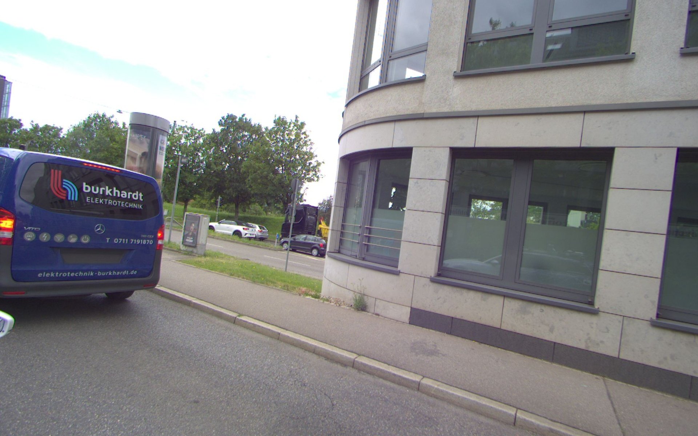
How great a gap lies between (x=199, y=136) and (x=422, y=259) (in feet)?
126

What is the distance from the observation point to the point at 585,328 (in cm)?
455

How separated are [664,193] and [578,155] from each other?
1.04m

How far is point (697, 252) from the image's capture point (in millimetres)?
4239

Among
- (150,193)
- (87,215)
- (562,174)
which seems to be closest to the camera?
(87,215)

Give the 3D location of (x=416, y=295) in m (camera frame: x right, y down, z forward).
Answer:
(1.04, 1.04, 5.72)

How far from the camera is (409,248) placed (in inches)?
229

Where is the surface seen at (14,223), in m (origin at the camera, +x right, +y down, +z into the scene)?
(-3.46, -0.04, 3.69)

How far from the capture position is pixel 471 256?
5.54 m

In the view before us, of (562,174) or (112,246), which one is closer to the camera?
(112,246)

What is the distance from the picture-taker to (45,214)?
12.4ft

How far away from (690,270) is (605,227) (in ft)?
3.12

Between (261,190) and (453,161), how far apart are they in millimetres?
30068

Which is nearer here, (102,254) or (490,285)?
(102,254)

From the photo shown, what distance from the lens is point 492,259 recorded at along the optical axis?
5.41 metres

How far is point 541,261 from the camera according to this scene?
16.7ft

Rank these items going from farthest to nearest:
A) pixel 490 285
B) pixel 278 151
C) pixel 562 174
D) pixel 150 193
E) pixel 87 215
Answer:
pixel 278 151 → pixel 562 174 → pixel 490 285 → pixel 150 193 → pixel 87 215

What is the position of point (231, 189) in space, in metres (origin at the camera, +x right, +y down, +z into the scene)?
(-13.36, -4.12, 40.21)

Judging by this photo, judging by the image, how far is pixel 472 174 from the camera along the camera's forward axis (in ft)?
27.1

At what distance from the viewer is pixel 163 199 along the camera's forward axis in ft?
16.3

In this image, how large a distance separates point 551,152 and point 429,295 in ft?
8.64

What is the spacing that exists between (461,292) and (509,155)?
2.09 m
